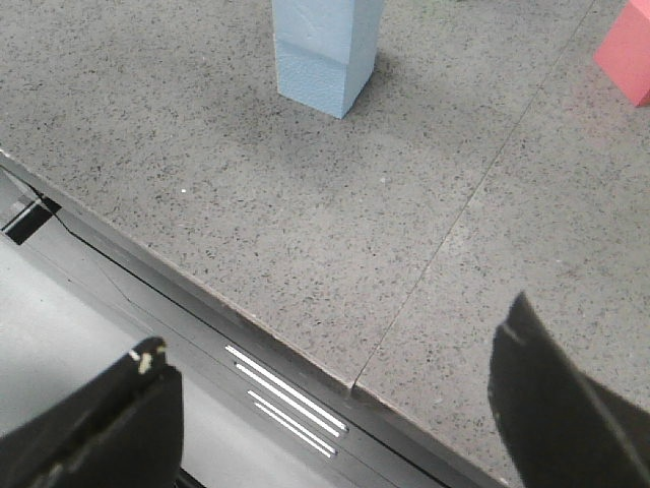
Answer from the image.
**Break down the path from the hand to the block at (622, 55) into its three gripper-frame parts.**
24.2 centimeters right / 6.1 centimeters up / 34.5 centimeters forward

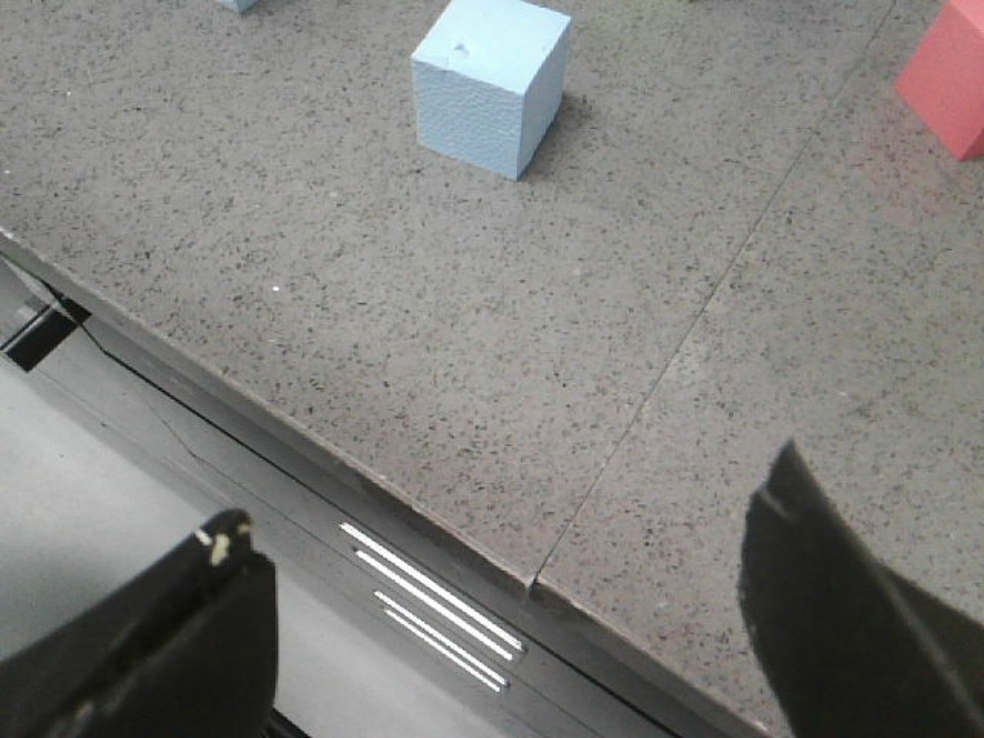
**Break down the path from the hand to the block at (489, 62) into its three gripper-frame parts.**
0.4 centimeters left / 7.3 centimeters up / 28.8 centimeters forward

